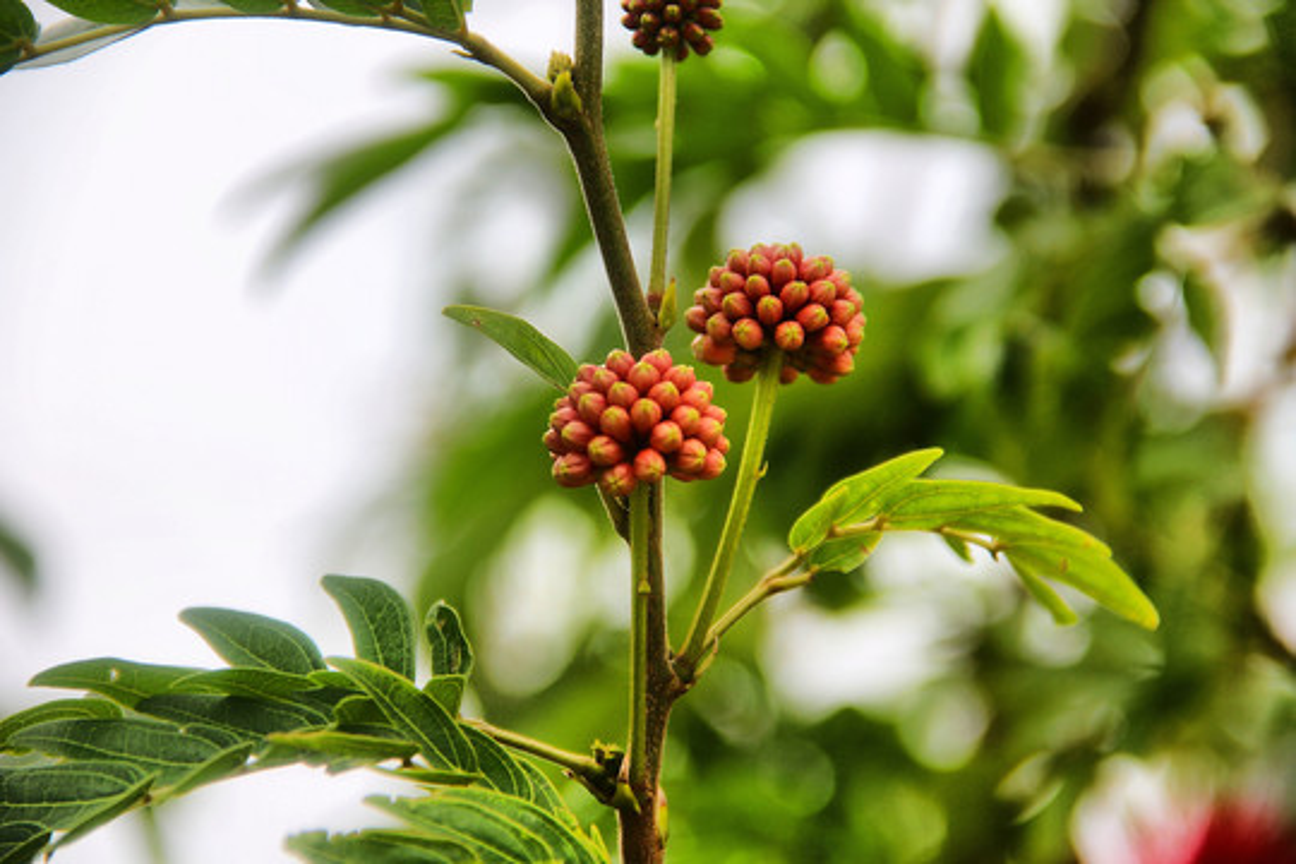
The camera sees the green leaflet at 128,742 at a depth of 0.16 m.
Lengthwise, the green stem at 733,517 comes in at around 0.03 m.
